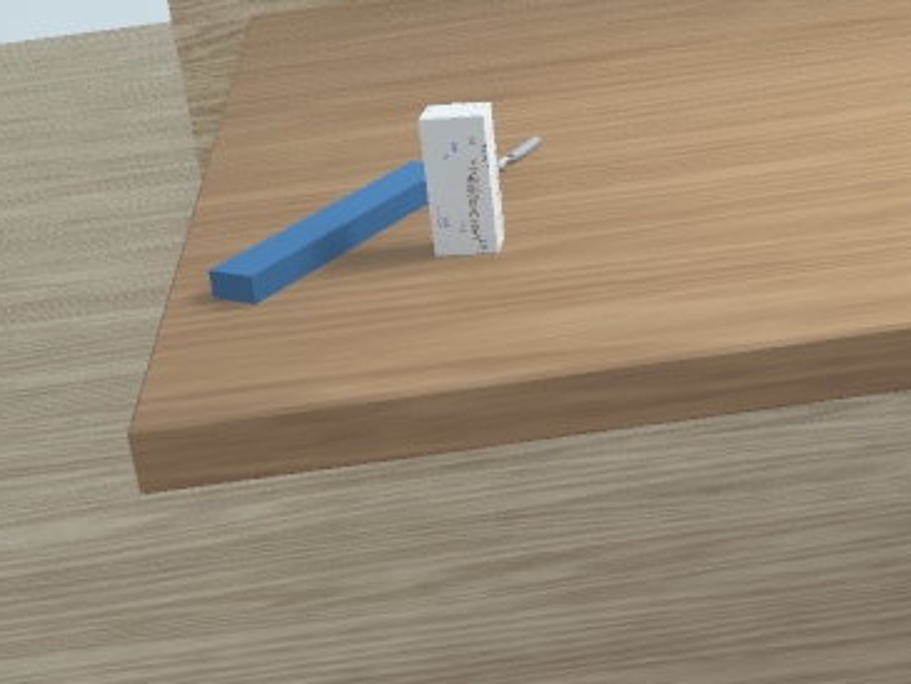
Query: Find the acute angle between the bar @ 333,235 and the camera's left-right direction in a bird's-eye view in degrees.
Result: 57 degrees
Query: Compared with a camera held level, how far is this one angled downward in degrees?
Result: 24 degrees
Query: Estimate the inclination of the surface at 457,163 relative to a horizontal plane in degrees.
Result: 90 degrees
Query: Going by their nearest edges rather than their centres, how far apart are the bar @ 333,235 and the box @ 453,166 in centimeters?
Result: 4.1 cm
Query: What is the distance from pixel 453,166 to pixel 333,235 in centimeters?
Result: 7.5 cm
